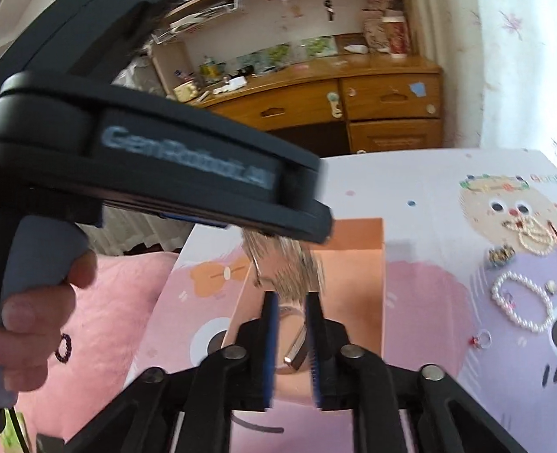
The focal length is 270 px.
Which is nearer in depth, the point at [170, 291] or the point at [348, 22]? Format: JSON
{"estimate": "point at [170, 291]"}
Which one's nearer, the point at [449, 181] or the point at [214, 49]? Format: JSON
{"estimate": "point at [449, 181]"}
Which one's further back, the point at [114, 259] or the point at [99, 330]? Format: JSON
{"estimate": "point at [114, 259]"}
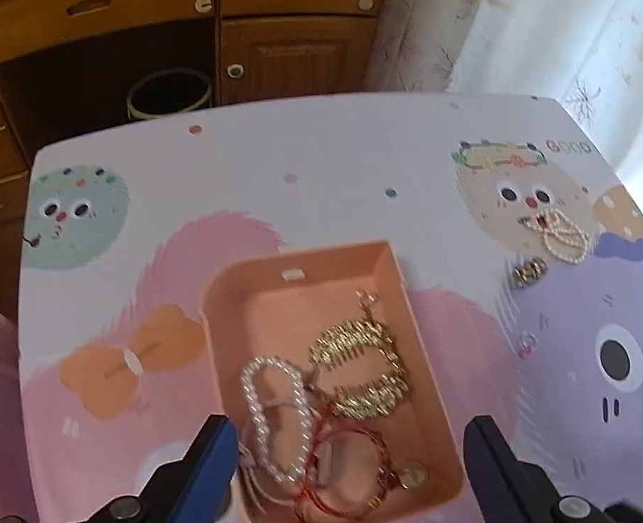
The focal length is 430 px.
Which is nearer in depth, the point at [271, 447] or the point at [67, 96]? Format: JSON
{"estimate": "point at [271, 447]"}
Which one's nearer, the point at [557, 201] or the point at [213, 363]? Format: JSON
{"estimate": "point at [213, 363]"}
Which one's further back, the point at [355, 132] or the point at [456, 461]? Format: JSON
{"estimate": "point at [355, 132]"}
